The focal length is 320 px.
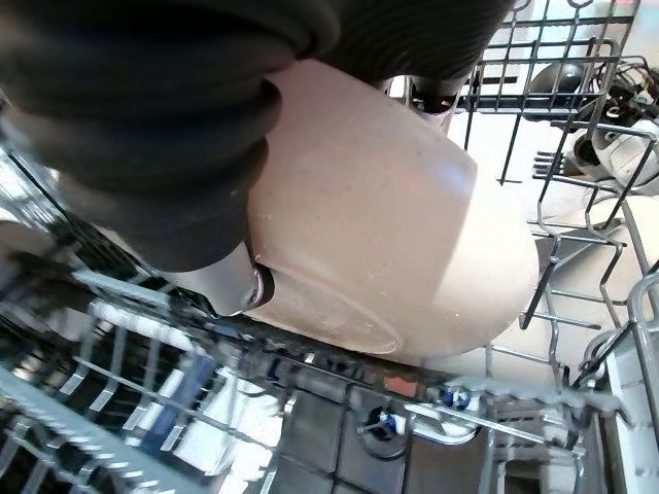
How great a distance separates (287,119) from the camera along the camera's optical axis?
8.6 centimetres

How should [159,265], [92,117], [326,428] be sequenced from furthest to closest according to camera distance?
1. [326,428]
2. [159,265]
3. [92,117]

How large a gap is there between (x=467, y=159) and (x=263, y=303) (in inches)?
3.51

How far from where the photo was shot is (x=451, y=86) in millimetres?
101

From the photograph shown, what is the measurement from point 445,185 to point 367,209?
0.95 inches

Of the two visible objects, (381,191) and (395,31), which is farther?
(381,191)

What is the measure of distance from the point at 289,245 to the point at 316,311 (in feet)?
0.128

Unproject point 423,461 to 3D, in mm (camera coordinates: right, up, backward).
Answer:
(53, -97, -159)

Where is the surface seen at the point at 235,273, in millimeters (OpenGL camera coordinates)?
(-22, -3, -92)

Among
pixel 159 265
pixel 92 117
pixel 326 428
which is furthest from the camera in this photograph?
pixel 326 428

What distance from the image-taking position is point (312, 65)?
0.265 feet

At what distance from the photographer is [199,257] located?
0.077 meters

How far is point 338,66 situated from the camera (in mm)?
86

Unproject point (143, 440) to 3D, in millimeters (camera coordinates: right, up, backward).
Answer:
(-100, -106, -194)

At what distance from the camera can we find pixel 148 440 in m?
0.194

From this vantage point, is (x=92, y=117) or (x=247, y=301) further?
(x=247, y=301)

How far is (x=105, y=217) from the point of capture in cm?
6.2

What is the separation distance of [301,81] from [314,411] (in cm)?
16.1

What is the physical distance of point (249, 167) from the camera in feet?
0.227

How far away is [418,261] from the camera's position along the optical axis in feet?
0.336

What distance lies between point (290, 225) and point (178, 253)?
0.036m

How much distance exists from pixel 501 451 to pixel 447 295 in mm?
101

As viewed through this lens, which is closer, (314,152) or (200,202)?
(200,202)
